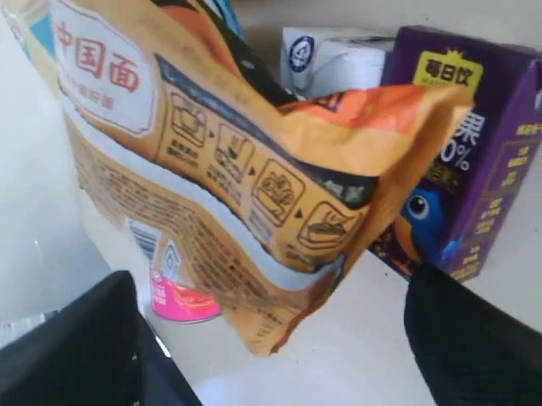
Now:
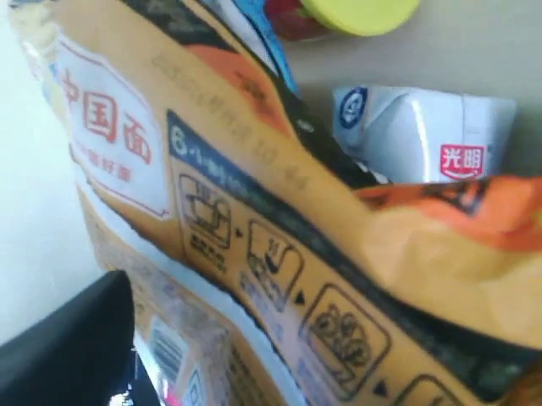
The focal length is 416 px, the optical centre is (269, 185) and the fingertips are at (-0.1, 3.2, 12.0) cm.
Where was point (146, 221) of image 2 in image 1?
[126, 137]
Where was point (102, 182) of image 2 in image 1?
[88, 109]
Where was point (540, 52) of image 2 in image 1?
out of view
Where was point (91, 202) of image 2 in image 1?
[78, 126]
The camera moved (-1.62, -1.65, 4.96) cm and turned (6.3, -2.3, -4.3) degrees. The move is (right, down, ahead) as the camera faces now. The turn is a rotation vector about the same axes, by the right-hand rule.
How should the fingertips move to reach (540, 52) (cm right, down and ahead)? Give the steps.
In image 1: out of view, so can't triangulate
Depth ≈ 13.1 cm
Right of the camera ≈ 8.4 cm
Down from the camera ≈ -4.1 cm
Offset = (right, down, depth) − fingertips = (8.4, -4.1, 13.1) − (-0.1, 3.2, 12.0) = (8.5, -7.3, 1.1) cm
Between the fingers? no
